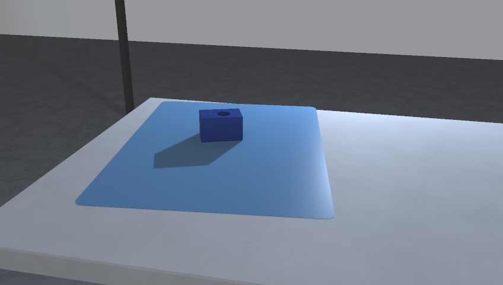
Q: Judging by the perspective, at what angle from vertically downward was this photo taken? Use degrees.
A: About 67 deg
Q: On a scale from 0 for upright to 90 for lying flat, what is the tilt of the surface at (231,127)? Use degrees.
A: About 0 deg
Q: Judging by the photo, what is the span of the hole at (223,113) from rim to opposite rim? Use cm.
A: About 2.2 cm
